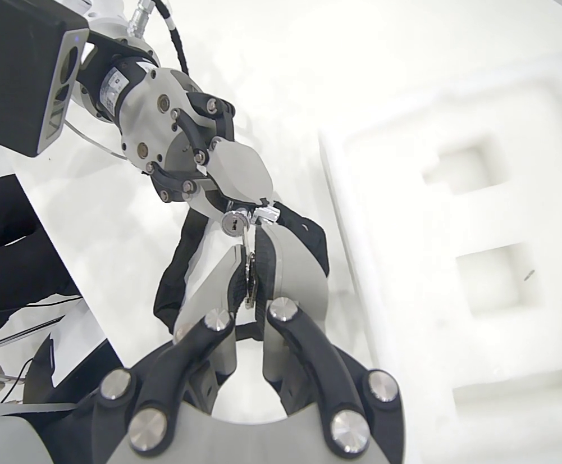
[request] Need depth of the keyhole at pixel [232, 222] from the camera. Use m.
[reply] 0.177
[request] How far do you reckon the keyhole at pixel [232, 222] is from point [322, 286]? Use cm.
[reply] 9.6
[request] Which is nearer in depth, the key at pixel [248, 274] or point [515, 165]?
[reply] key at pixel [248, 274]
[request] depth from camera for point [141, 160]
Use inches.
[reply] 7.9
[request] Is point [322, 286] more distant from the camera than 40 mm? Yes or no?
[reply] Yes.
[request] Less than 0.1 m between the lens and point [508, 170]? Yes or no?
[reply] No.
